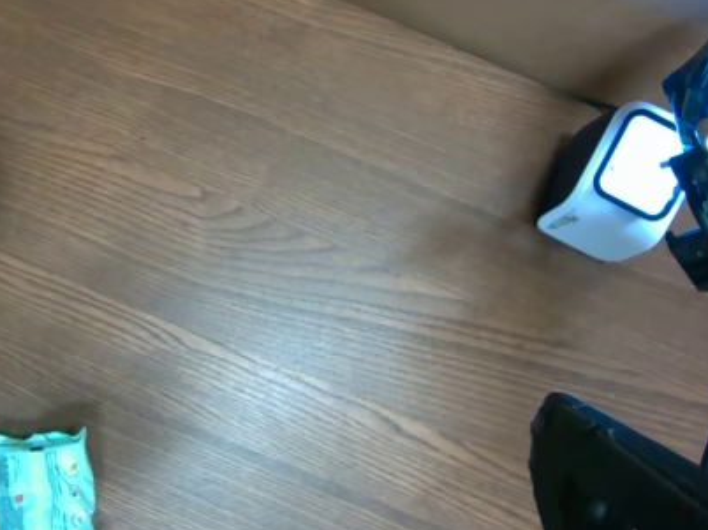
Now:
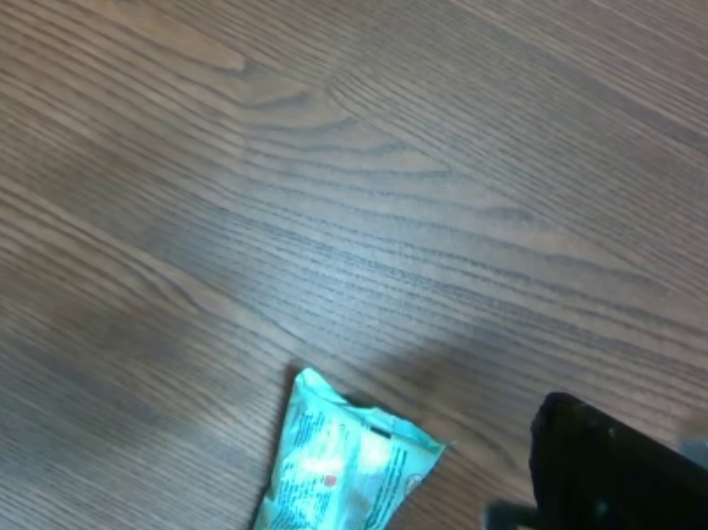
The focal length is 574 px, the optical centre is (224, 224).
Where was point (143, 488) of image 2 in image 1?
[162, 468]
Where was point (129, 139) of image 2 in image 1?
[134, 245]
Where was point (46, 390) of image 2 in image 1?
[93, 409]
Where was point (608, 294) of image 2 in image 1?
[443, 314]
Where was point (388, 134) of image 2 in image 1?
[294, 228]
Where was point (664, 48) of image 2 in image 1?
[455, 160]
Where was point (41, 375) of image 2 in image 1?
[89, 400]
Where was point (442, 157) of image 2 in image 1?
[329, 238]
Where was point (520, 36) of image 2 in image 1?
[367, 161]
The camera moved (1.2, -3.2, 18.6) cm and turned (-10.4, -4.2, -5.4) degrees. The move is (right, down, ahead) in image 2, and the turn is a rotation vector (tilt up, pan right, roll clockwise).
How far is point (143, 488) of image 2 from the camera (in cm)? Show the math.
Match in image 1: (162, 468)
Lens distortion: small
Without the rotation = (162, 468) rotated by (10.4, 4.2, 5.4) degrees = (190, 347)
Disparity in y = 347 - 488 = -141 px
Pixels from centre = 347 - 224 = 123 px
Depth = (focal length × move down - pixels from centre × move ahead) / disparity = (574 × (-3.2) - 123 × 18.6) / (-141) = (-1836.8 - 2287.8) / (-141) = -4124.6 / (-141) = 29.3 cm
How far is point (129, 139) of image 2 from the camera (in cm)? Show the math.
Match in image 1: (134, 245)
Lens distortion: small
Without the rotation = (134, 245) rotated by (10.4, 4.2, 5.4) degrees = (179, 134)
Disparity in x = 179 - 129 = 50 px
Pixels from centre = 179 - 224 = -45 px
Depth = (focal length × move right - pixels from centre × move ahead) / disparity = (574 × 1.2 - (-45) × 18.6) / 50 = (688.8 - (-837)) / 50 = 1525.8 / 50 = 30.5 cm
